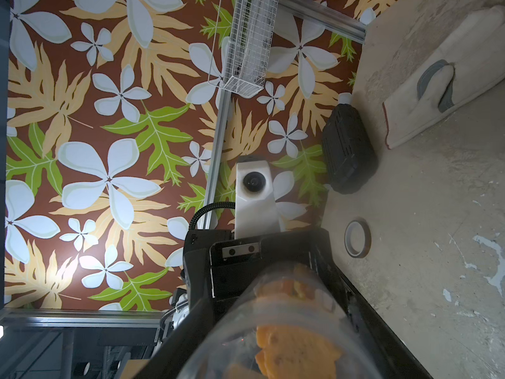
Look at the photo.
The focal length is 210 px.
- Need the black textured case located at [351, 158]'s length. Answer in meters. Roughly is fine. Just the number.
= 0.25
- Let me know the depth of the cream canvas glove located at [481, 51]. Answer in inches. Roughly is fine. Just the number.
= 13
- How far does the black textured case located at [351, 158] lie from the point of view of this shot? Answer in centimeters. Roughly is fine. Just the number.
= 54
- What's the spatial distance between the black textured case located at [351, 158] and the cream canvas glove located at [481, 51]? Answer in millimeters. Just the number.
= 277
